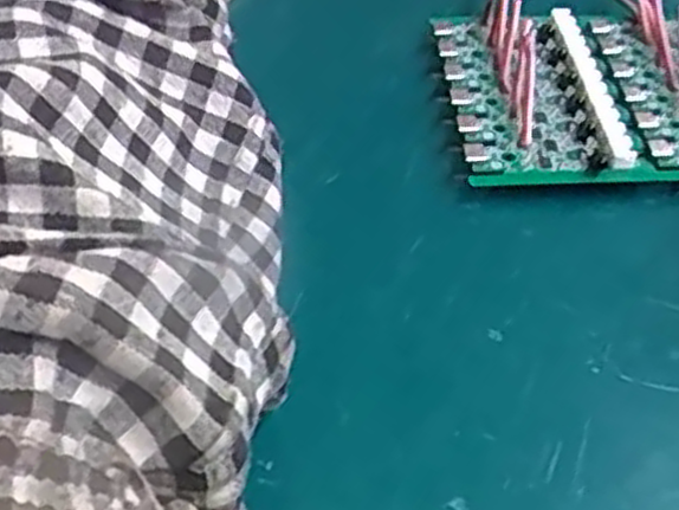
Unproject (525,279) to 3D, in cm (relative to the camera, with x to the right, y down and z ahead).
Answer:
(5.7, 0.8, 27.0)

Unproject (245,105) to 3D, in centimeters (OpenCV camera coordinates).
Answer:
(-2.6, -4.1, 24.8)

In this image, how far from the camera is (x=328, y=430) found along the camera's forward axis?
23.2 cm

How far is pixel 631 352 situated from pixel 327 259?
9.4 cm

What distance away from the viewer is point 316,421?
0.23 m

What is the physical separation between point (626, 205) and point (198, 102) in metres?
0.15

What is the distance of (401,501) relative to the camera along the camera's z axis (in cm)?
21.5

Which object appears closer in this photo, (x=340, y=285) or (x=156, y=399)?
(x=156, y=399)

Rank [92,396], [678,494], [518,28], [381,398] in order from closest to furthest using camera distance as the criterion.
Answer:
[92,396], [678,494], [381,398], [518,28]

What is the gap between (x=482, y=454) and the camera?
0.737 ft

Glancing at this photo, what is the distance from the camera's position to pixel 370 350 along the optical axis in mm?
251

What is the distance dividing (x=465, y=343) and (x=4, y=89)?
0.14m

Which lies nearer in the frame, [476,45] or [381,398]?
[381,398]

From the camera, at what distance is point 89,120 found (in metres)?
0.21

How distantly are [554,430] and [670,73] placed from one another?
174mm

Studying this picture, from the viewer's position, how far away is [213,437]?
0.16 metres

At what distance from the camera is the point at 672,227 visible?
290 mm

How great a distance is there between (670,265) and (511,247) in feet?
0.16

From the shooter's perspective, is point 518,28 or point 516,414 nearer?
point 516,414

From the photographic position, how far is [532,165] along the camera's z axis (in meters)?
0.30

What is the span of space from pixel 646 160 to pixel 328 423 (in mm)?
148

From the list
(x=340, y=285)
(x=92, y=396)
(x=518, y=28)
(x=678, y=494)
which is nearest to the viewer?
(x=92, y=396)

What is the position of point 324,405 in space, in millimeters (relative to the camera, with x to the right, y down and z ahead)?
(-4, 40, 236)
